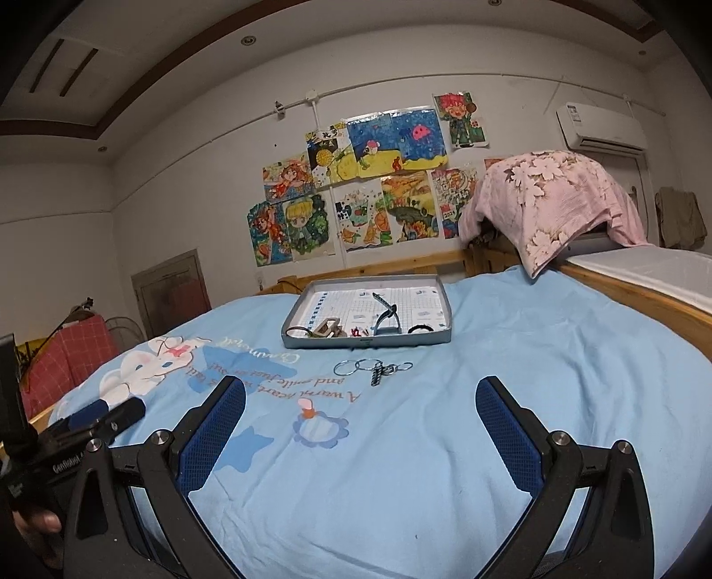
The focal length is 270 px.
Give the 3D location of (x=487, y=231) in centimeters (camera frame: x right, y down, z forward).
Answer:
(55.4, -29.7, 105.6)

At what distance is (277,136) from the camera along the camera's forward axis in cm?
138.4

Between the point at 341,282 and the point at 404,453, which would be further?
the point at 341,282

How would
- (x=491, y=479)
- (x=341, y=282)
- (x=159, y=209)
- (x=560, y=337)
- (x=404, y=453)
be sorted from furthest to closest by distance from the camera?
(x=159, y=209), (x=341, y=282), (x=560, y=337), (x=404, y=453), (x=491, y=479)

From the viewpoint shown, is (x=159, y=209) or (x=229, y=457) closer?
(x=229, y=457)

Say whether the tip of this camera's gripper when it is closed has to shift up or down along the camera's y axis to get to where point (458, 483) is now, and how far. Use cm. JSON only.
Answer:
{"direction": "down", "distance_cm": 11.8}

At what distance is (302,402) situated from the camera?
36.0cm

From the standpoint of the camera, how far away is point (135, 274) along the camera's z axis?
1824mm

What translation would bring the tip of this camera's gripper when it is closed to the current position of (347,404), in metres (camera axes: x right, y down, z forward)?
(-0.015, 0.101, 0.217)

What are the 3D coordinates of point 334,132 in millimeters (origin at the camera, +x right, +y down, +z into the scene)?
(-134, -949, 1336)

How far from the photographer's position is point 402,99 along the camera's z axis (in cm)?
122.6

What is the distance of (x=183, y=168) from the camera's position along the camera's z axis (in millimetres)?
1519

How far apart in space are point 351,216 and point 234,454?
1354mm

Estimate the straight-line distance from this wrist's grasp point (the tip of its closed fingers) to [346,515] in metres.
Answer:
0.152

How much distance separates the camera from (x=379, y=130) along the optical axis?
51.09 inches

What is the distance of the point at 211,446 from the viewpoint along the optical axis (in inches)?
2.94

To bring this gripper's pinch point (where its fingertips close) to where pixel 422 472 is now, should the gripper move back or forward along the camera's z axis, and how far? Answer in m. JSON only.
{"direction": "forward", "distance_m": 0.076}

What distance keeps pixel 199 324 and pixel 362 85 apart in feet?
4.949

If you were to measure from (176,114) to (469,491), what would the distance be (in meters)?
2.540

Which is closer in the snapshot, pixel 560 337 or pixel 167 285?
pixel 560 337

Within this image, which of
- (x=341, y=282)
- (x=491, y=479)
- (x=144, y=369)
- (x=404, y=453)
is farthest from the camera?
(x=341, y=282)

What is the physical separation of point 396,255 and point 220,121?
1.500m

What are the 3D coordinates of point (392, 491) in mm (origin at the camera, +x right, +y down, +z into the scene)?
(30, 165, 195)

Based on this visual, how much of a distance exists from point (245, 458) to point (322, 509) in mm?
113

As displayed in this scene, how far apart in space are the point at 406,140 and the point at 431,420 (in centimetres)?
144.3

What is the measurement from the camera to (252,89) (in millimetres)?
1313

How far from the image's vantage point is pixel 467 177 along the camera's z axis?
4.239ft
